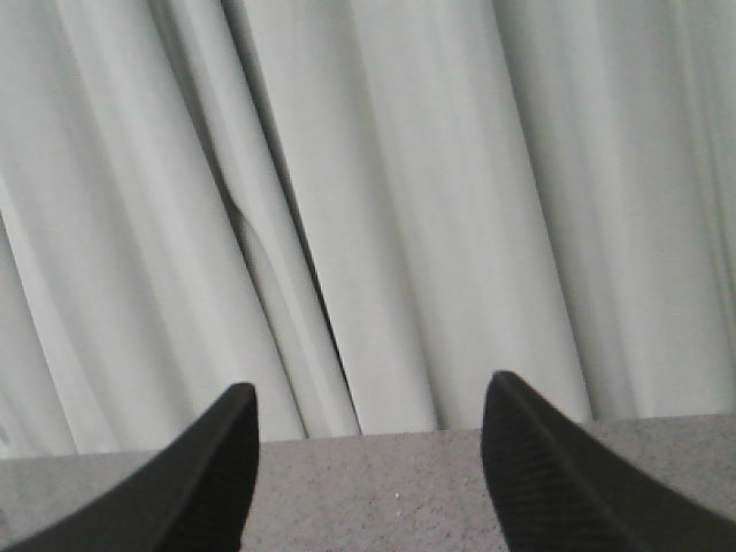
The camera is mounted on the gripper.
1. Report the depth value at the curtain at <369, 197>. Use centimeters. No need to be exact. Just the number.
59
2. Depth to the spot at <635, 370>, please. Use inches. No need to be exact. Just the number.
22
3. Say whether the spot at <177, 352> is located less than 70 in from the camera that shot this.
yes
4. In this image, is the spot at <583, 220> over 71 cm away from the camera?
no
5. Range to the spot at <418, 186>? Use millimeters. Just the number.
596
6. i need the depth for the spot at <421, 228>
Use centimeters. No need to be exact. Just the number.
61
